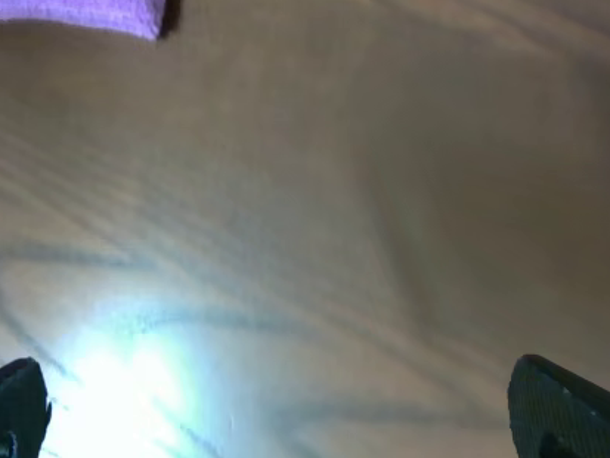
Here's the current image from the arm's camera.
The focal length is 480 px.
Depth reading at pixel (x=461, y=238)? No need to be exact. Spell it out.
Two hundred forty-seven millimetres.
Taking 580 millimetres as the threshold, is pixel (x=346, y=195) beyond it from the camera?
No.
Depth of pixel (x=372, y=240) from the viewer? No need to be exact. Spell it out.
Two hundred fifty-one millimetres.
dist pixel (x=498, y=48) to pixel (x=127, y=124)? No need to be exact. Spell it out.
Two hundred seven millimetres.
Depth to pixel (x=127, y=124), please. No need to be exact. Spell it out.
Two hundred sixty-eight millimetres.
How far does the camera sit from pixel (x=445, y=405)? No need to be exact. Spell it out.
Two hundred thirty-nine millimetres.
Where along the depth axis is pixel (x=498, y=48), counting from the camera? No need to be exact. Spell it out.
Two hundred fifty-seven millimetres.
